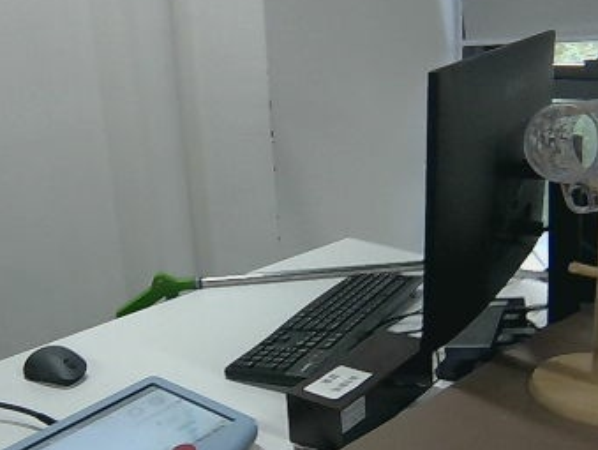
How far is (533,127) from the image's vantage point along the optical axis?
739 millimetres

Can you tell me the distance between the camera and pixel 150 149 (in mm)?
2590

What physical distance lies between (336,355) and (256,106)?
1329 mm

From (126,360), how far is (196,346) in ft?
0.369

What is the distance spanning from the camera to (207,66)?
2399 mm

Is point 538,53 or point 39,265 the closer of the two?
point 538,53

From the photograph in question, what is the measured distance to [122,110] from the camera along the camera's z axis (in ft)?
8.563

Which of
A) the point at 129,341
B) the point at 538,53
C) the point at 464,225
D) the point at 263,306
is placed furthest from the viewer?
the point at 263,306

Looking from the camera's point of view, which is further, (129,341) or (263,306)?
(263,306)

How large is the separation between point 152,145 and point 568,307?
1.724 metres

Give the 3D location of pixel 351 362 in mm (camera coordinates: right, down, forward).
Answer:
(68, 177, 1056)

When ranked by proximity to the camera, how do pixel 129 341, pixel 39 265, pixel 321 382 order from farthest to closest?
pixel 39 265 > pixel 129 341 > pixel 321 382

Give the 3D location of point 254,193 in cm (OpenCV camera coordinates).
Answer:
(-13.2, -9.4, 244.2)

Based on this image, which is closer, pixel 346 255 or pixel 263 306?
pixel 263 306

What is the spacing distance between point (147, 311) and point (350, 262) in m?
0.417

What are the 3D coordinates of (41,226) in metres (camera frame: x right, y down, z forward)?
(-0.811, 0.005, 2.537)

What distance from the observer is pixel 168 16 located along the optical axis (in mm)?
2449

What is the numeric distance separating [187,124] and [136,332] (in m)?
1.288

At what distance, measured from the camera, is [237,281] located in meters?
1.549

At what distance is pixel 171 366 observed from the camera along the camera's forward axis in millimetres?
1211

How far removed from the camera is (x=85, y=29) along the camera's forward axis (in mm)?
2546

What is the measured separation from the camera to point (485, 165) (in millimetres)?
971

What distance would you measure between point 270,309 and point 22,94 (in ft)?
4.595
